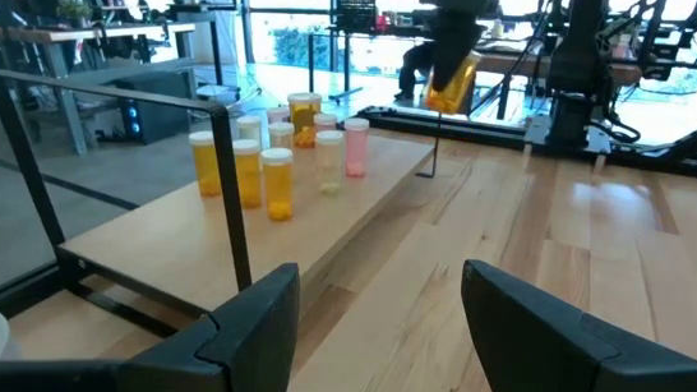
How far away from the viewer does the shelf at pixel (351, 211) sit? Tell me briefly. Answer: The shelf at pixel (351, 211) appears at a camera distance of 39.6 cm.
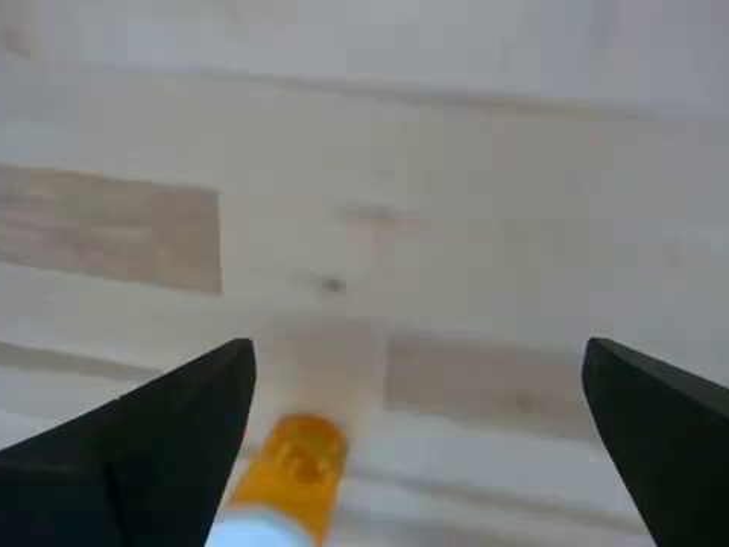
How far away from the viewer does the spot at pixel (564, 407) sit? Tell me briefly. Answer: The spot at pixel (564, 407) appears at a camera distance of 20.3 cm.
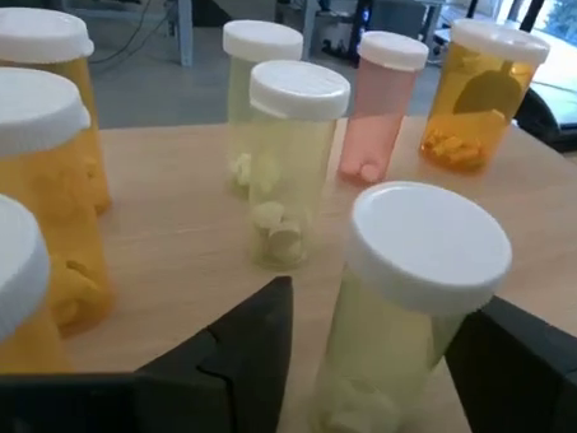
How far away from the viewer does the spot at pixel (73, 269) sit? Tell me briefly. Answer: The spot at pixel (73, 269) appears at a camera distance of 10.7 cm.
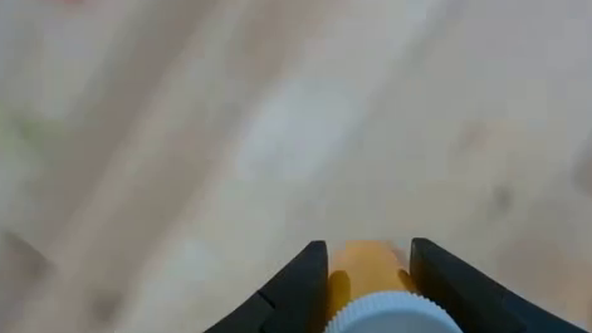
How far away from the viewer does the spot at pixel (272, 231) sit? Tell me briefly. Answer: The spot at pixel (272, 231) appears at a camera distance of 20.3 cm.
